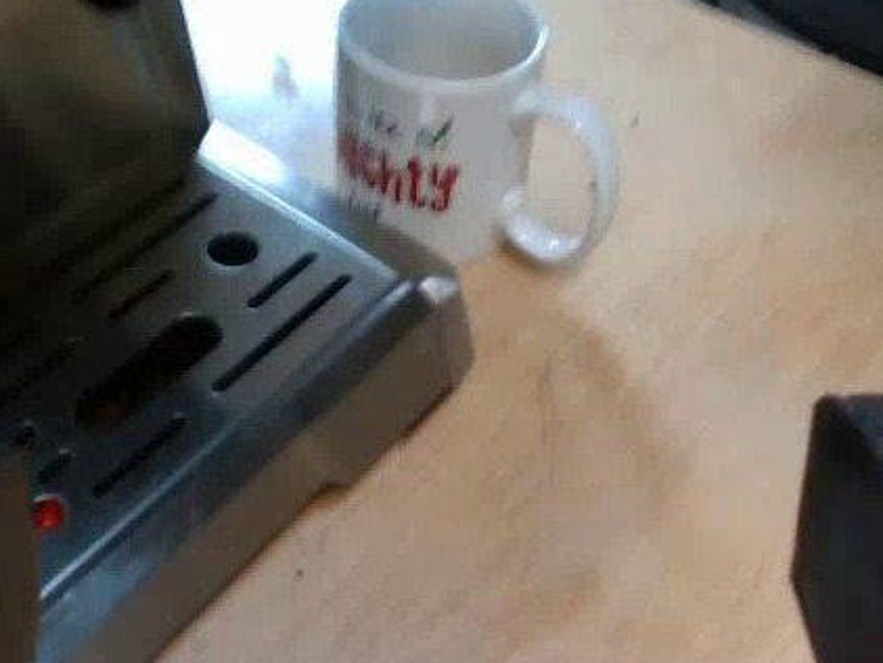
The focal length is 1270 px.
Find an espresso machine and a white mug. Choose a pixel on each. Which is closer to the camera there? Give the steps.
Espresso machine: at (40, 346), depth ≈ 40.0 cm
White mug: at (440, 95), depth ≈ 44.9 cm
Depths: 40.0 < 44.9
Closer to the camera: espresso machine
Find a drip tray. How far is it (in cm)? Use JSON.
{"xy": [222, 350], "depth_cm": 40.0}
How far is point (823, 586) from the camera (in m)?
0.115
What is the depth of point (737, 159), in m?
0.573
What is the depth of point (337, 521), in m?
0.424
